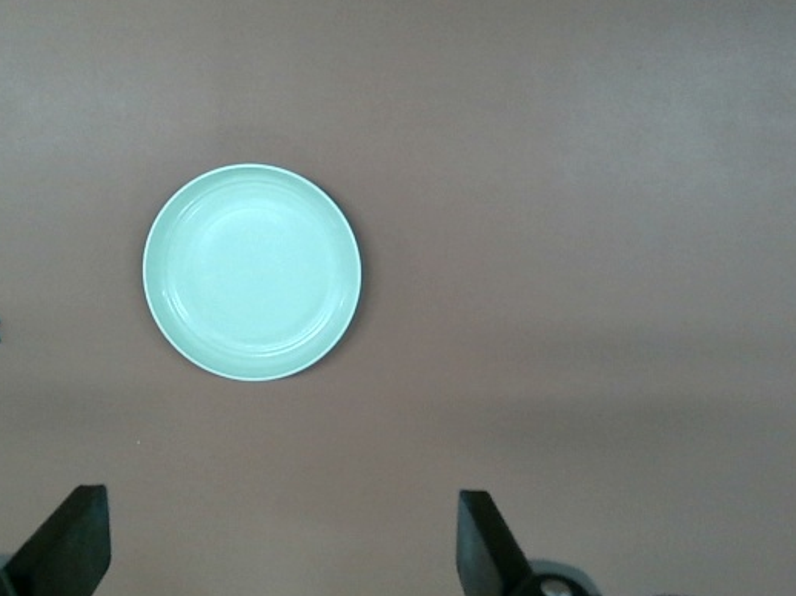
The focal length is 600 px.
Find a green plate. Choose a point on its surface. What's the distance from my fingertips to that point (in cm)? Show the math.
Where the fingertips would meet: at (289, 503), depth ≈ 16.4 cm
Green plate: at (251, 257), depth ≈ 55.7 cm
Forward = object depth - fingertip depth = 55.7 - 16.4 = 39.3 cm
Right of the fingertips ≈ -6.1 cm
Down from the fingertips ≈ -8.7 cm
Total distance = √(forward² + right² + down²) = √(39.3² + (-6.1)² + (-8.7)²) = 40.7 cm
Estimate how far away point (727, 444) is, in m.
0.571
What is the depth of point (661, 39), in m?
0.518
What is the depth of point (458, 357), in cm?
56.8
